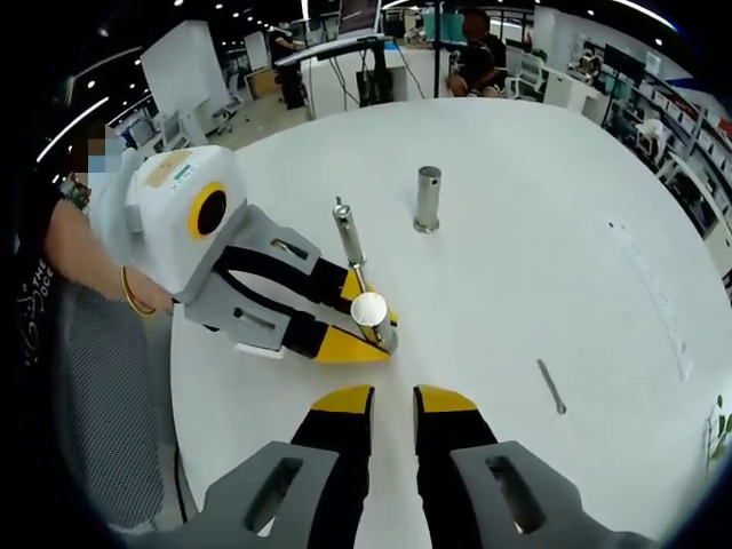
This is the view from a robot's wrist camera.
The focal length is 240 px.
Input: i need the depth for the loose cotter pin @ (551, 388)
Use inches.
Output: 5.6 inches
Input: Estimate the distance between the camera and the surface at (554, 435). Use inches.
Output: 4.8 inches
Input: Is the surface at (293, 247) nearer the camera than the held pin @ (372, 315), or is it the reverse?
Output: the held pin @ (372, 315)
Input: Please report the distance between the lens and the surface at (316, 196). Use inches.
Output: 10.9 inches
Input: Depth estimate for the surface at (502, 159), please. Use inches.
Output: 11.7 inches
